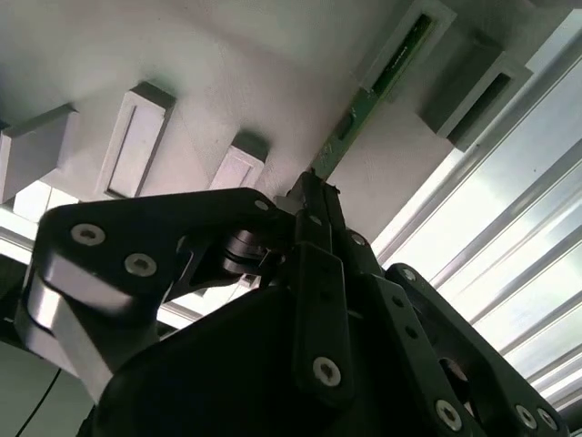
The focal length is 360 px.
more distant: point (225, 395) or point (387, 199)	point (387, 199)
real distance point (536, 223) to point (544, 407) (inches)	5.2
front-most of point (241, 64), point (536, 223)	point (241, 64)
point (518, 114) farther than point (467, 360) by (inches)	2.5
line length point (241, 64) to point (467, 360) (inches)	5.3
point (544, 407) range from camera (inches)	3.4
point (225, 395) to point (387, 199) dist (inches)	5.4
